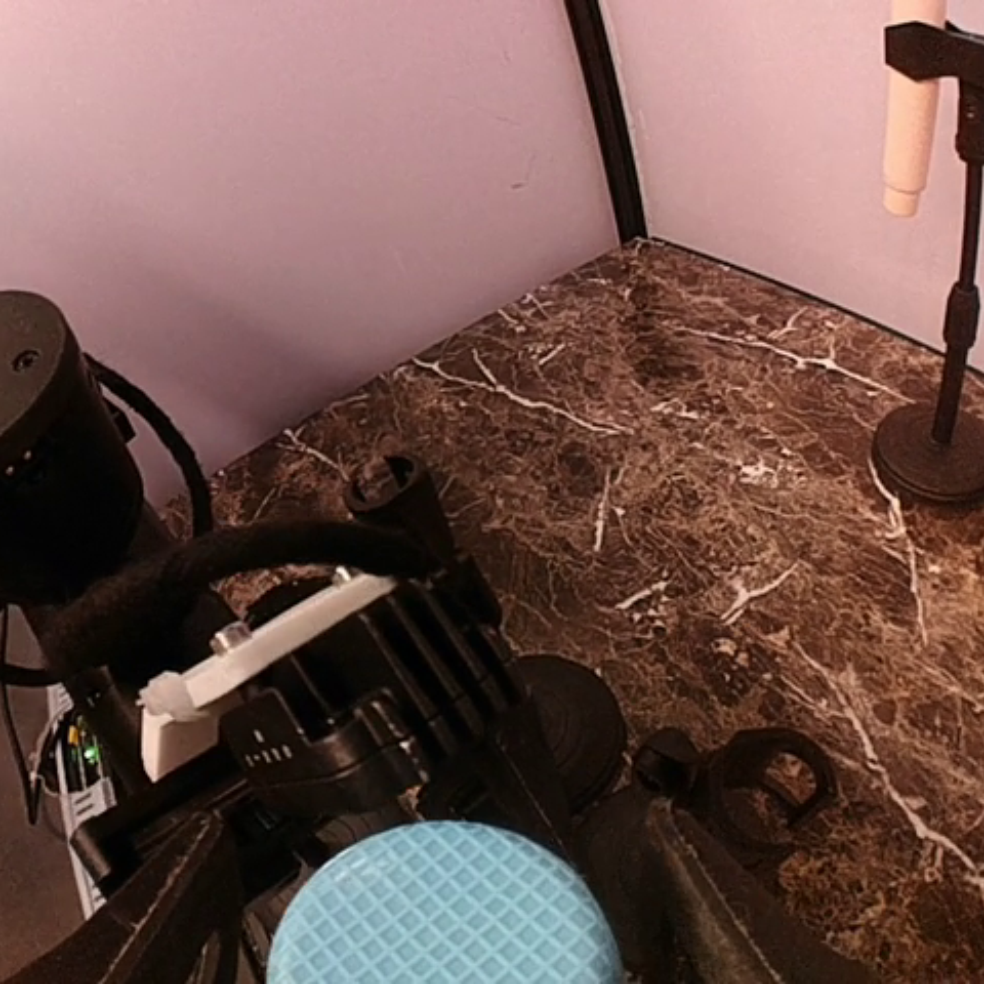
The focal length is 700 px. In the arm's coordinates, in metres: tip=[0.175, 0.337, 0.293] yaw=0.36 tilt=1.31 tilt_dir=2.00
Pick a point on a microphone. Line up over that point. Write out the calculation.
Microphone: pixel (913, 101)
Where the gripper would land: (438, 849)
Gap right in the image ≈ 0.289 m
Gap up in the image ≈ 0.338 m
Image right, in the arm's axes = (cos(yaw), sin(yaw)) = (cos(0.36), sin(0.36)) = (0.936, 0.352)
Image up, in the arm's axes = (-sin(yaw), cos(yaw)) = (-0.352, 0.936)
Move = gap right × image right + gap up × image up = 0.289 × (0.936, 0.352) + 0.338 × (-0.352, 0.936) = (0.152, 0.418) m
New position = tip + move = (0.175, 0.337) + (0.152, 0.418) = (0.327, 0.755) m
Length of the move = √(0.152² + 0.418²) = 0.445 m
Lined up to begin with (within 0.02 m)? 0.445 ≥ 0.02, so no
